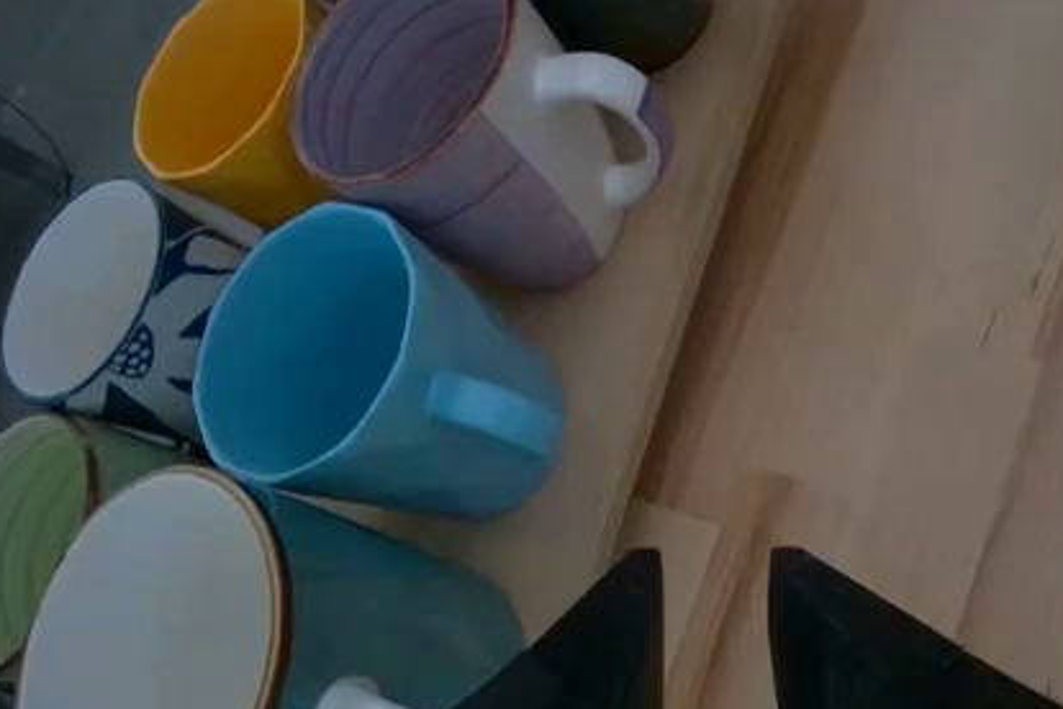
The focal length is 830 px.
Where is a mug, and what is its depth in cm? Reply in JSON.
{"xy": [345, 363], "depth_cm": 28.2}
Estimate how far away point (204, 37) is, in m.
0.318
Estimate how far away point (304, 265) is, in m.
0.265
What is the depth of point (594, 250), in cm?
31.1
